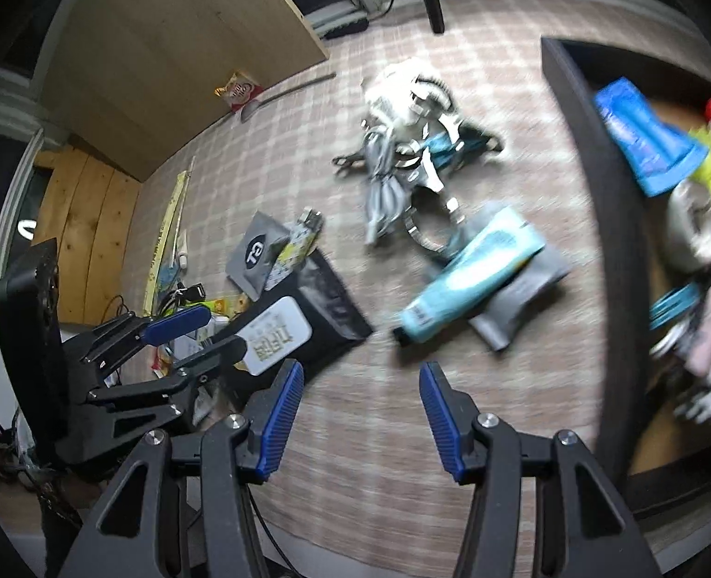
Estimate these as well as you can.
The depth of point (499, 164) is 17 centimeters.
Between point (526, 218) and the black tray @ (592, 177), the distance is 6 centimeters.
The distance from the camera to point (368, 63) is 25 centimeters.
The Euclidean distance from point (499, 164) to point (388, 205) measures 9 centimeters.
A straight line from point (136, 141) to point (255, 369) would be 52 centimeters long.
